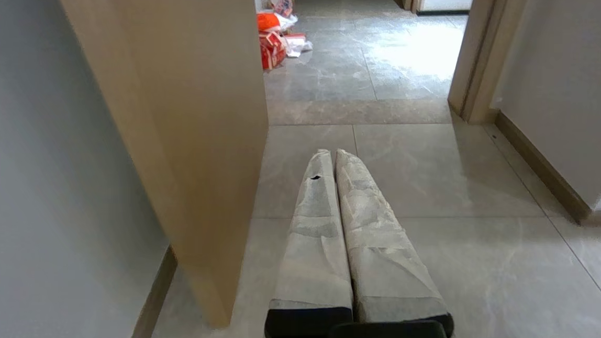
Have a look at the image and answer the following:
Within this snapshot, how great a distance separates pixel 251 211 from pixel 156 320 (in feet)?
1.449

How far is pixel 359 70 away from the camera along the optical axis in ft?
6.992

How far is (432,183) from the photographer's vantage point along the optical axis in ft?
4.208

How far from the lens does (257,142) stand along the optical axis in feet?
4.309

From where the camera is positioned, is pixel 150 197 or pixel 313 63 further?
pixel 313 63

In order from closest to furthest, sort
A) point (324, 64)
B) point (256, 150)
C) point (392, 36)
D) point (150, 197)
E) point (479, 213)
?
point (150, 197)
point (479, 213)
point (256, 150)
point (324, 64)
point (392, 36)

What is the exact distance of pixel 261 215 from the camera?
46.42 inches

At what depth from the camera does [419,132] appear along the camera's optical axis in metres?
1.556

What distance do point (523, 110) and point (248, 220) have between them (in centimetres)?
118.3

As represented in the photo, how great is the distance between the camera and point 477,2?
1444mm

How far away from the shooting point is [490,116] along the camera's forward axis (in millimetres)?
1580

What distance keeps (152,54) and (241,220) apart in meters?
0.625

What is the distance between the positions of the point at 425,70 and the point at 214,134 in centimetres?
173.2

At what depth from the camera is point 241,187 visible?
102.7cm

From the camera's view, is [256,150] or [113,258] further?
[256,150]

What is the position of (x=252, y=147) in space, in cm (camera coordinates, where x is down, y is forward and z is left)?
(-7.5, 123.7, 17.2)

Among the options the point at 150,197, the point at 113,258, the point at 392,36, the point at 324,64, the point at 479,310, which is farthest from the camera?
the point at 392,36

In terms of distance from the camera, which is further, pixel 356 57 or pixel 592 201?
pixel 356 57

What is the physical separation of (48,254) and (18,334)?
0.118 metres

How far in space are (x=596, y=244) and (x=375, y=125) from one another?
917 mm

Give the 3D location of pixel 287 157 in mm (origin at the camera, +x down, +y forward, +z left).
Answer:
(-46, 1444, 56)

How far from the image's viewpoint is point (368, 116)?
5.554ft

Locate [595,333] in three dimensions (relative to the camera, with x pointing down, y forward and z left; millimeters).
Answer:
(405, 818, -725)
